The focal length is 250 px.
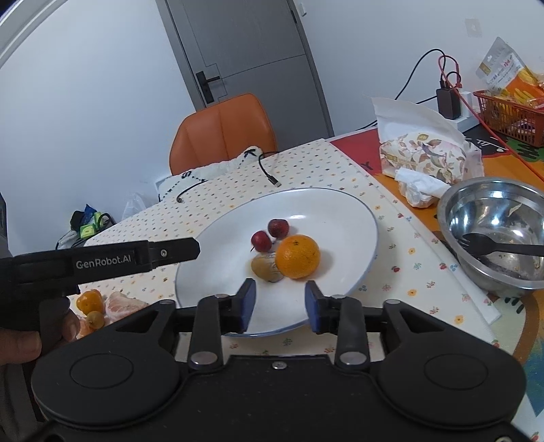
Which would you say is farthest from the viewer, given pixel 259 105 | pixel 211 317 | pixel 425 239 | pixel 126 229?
pixel 259 105

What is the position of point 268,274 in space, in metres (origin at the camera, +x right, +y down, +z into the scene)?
(-0.011, 0.048, 0.244)

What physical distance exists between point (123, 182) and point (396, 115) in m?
1.95

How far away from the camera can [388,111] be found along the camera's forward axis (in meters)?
0.30

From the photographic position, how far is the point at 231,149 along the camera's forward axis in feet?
3.24

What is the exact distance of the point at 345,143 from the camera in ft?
1.75

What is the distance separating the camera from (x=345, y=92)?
134.8 centimetres

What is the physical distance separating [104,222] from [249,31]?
5.849 ft

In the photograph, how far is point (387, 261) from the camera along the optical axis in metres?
0.23

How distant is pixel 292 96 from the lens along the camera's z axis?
1655 millimetres

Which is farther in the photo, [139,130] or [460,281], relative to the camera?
[139,130]

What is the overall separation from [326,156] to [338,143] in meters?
0.09

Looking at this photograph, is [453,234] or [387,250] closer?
[453,234]

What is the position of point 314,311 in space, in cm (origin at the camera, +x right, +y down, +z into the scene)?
(1.4, 3.5, 9.8)

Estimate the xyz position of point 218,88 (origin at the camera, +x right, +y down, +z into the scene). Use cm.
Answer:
(-41.6, -92.6, 152.2)

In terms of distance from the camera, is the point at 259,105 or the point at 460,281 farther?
the point at 259,105

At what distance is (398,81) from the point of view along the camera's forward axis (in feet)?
2.73

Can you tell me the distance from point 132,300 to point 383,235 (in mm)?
317

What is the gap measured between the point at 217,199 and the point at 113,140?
160.8 centimetres

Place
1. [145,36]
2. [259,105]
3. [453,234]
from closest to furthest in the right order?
[453,234] < [259,105] < [145,36]

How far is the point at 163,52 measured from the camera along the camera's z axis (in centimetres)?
130.7

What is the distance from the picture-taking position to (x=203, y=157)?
3.300 feet

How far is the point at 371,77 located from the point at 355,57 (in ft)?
0.51
